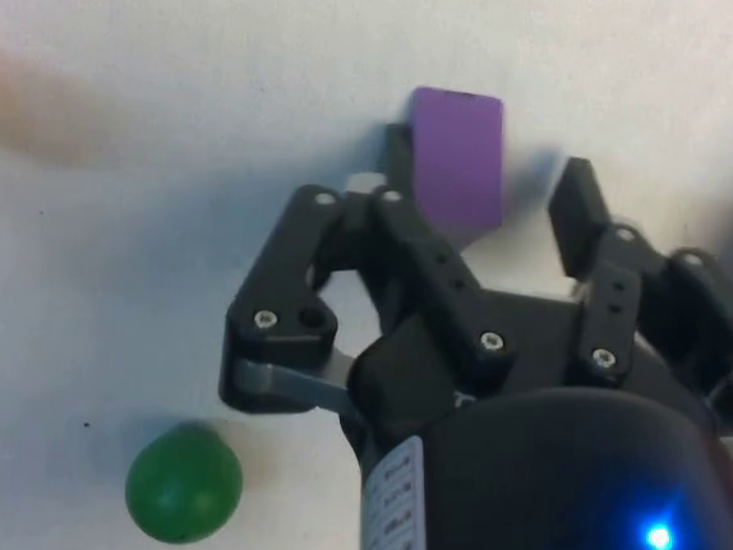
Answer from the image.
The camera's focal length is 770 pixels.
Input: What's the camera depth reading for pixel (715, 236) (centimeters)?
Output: 28.6
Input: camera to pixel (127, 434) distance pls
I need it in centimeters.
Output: 31.3
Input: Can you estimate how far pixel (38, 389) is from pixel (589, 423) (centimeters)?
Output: 24.0
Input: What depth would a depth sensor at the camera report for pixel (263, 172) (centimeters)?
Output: 25.2
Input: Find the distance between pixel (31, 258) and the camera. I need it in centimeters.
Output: 26.2
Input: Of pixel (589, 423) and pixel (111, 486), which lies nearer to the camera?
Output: pixel (589, 423)
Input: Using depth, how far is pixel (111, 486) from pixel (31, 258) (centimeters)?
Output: 11.8
